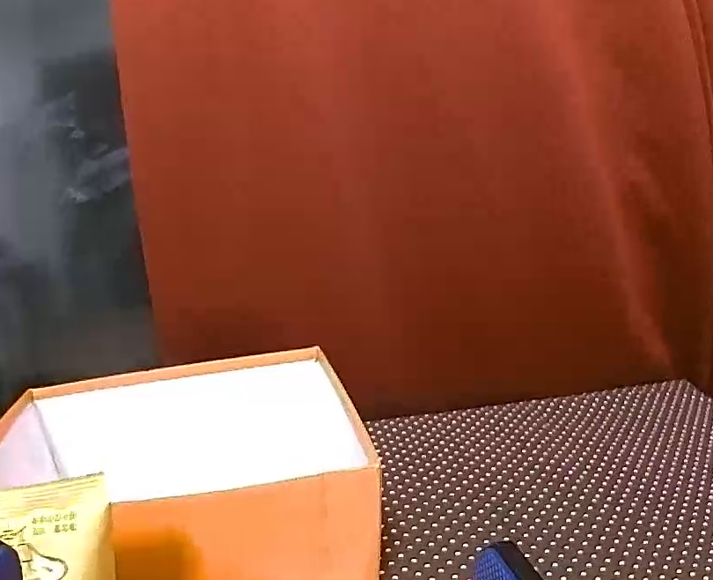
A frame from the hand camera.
Prompt: Distance, point x=184, y=222 to point x=55, y=182, in centimeters? Return JSON.
Response: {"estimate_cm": 30.8}

Prompt: In this picture, how far from the camera is point x=245, y=330, in centimeters? Return JSON.
Response: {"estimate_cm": 55.2}

Prompt: When you look at this photo, can you tell me which of the two, point x=513, y=48 or point x=447, y=424, is positioned farther away from the camera that took it? Return JSON.
Response: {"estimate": "point x=447, y=424"}

Prompt: Is the distance from the camera to point x=197, y=454 greater than the distance to point x=55, y=182? Return JSON.
Response: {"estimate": false}

Prompt: From where the camera sits, does point x=184, y=222 lie nearer than point x=597, y=543? Return JSON.
Response: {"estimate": false}

